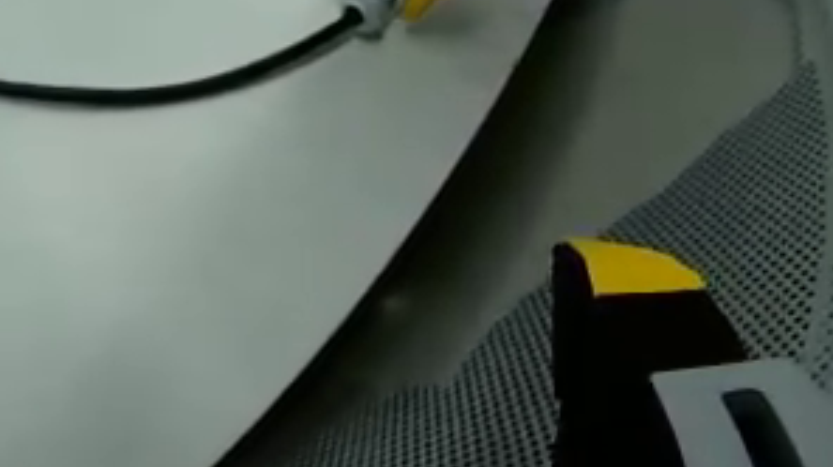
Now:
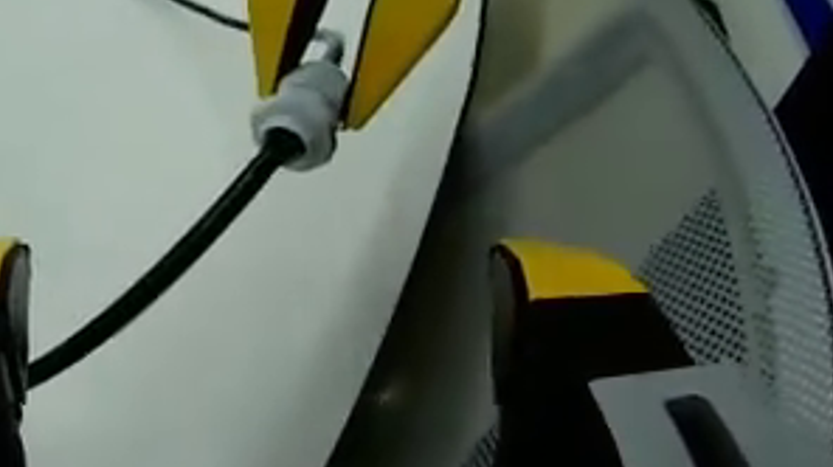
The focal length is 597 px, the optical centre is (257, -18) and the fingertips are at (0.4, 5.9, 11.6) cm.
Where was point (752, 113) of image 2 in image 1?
out of view
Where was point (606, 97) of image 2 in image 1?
out of view
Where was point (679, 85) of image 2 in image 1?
out of view
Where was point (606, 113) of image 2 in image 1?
out of view
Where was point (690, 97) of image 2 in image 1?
out of view
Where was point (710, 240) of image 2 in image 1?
[806, 110]
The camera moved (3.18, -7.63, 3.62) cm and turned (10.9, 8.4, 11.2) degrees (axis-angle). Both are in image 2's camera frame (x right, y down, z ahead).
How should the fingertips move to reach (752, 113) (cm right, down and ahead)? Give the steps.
In image 1: out of view, so can't triangulate
Estimated depth ~ 17.6 cm
Right of the camera ~ 20.2 cm
Down from the camera ~ 5.3 cm
From the fingertips = (right, down, depth) - fingertips = (20.2, 5.3, 17.6) - (0.4, 5.9, 11.6) = (19.8, -0.6, 6.0) cm
Between the fingers? no
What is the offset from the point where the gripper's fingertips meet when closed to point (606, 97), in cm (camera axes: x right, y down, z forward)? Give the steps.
In image 1: out of view, so can't triangulate
Estimated depth ~ 28.1 cm
Right of the camera ~ 19.0 cm
Down from the camera ~ 6.2 cm
From the fingertips = (right, down, depth) - fingertips = (19.0, 6.2, 28.1) - (0.4, 5.9, 11.6) = (18.6, 0.3, 16.5) cm
Between the fingers? no
